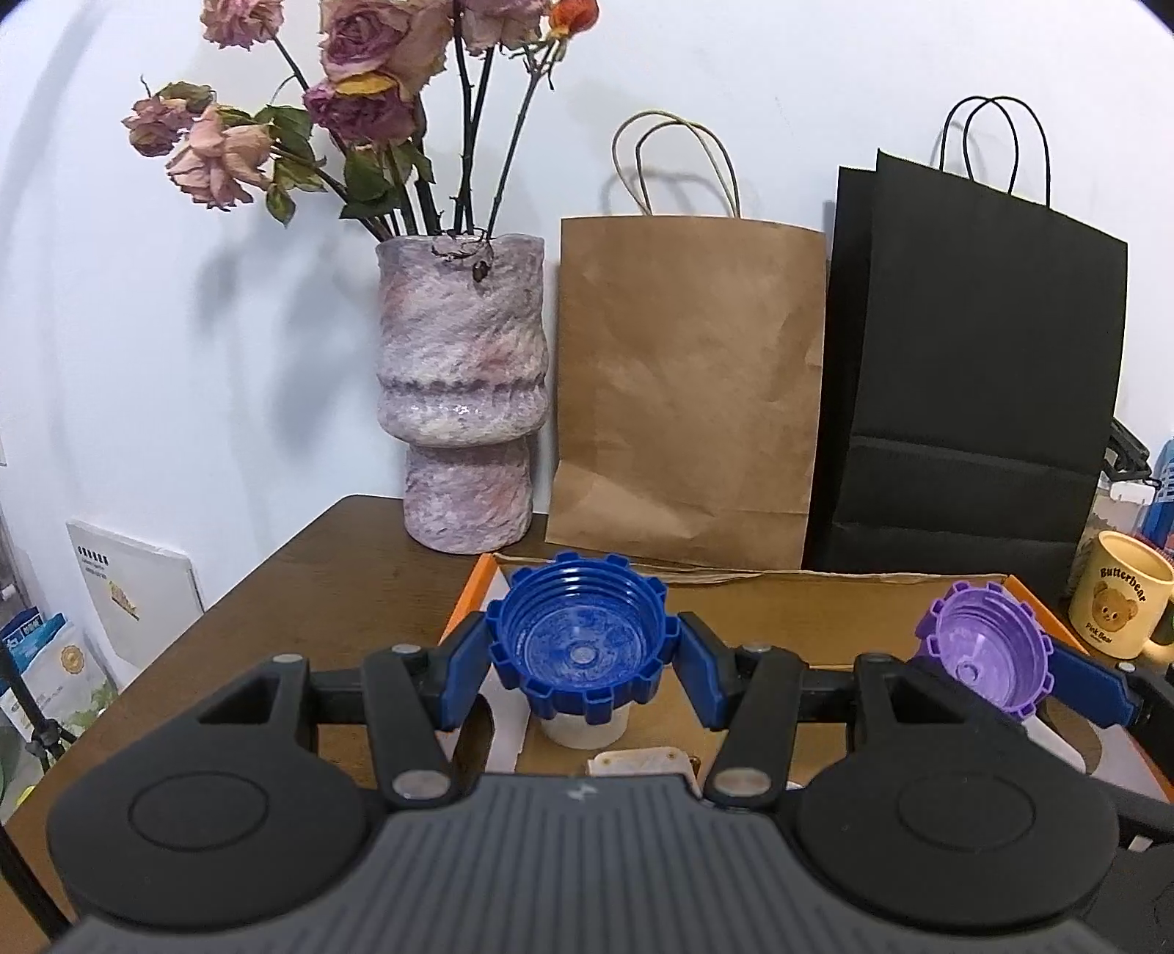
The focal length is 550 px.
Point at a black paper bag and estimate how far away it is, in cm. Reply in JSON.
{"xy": [976, 310], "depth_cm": 29.5}
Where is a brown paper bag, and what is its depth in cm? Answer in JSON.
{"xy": [690, 323], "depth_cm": 38.2}
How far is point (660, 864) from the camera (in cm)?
4.6
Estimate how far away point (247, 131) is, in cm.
24.2
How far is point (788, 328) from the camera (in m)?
0.369
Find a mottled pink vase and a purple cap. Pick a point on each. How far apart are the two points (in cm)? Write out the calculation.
Mottled pink vase: at (462, 362), depth: about 35.4 cm
Purple cap: at (984, 637), depth: about 14.6 cm
Difference across the image: about 25.7 cm
Depth difference = 35.4 - 14.6 = 20.8 cm
Total distance = sqrt(difference across the image^2 + depth difference^2) = sqrt(25.7^2 + 20.8^2) = 33.1 cm
